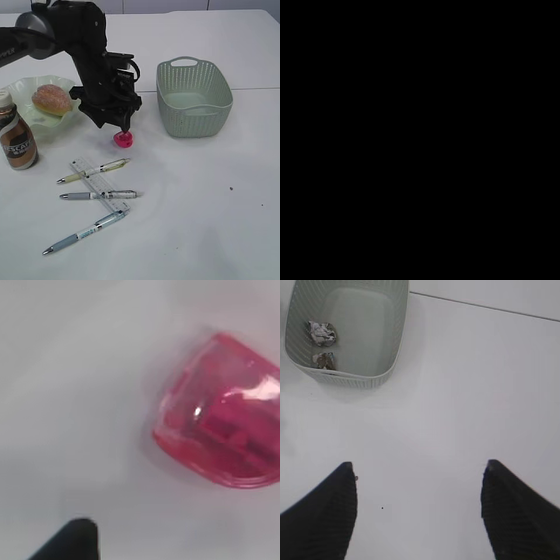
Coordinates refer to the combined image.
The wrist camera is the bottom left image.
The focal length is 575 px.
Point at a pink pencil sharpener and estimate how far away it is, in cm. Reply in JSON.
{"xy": [233, 412], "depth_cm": 15.3}
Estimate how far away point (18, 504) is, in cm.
16.9
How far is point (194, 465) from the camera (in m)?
0.155
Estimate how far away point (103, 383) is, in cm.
16.5
